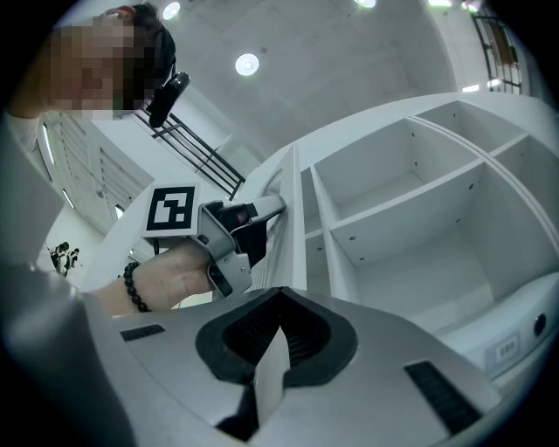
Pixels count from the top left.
measured depth of the surface at (x=367, y=293):
0.3 metres
distance camera to the surface at (x=295, y=127):
3.7 metres
distance the surface at (x=367, y=293) to the surface at (x=338, y=242):
0.2 metres
distance camera to the surface at (x=237, y=190):
2.3 metres
shallower of the surface at (x=336, y=123) and the surface at (x=201, y=115):
the surface at (x=336, y=123)
closer to viewer the surface at (x=338, y=242) vs the surface at (x=237, y=136):
the surface at (x=338, y=242)
